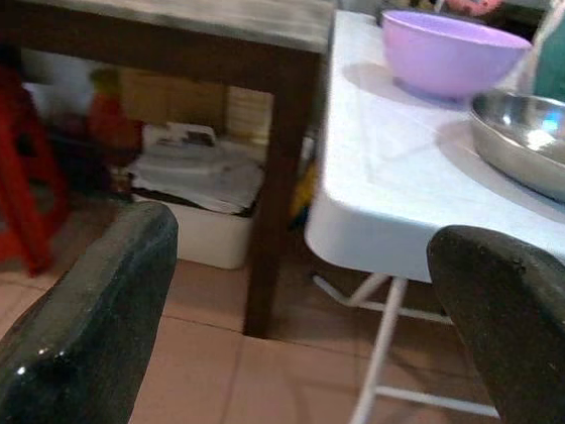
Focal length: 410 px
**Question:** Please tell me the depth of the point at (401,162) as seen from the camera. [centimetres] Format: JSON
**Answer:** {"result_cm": 27.8}

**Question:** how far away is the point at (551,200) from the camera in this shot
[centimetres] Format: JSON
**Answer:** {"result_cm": 26.5}

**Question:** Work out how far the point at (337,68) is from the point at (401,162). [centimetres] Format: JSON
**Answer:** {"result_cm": 21.6}

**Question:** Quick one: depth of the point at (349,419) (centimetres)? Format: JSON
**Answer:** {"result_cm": 85.9}

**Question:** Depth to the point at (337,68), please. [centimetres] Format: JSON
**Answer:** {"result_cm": 45.2}

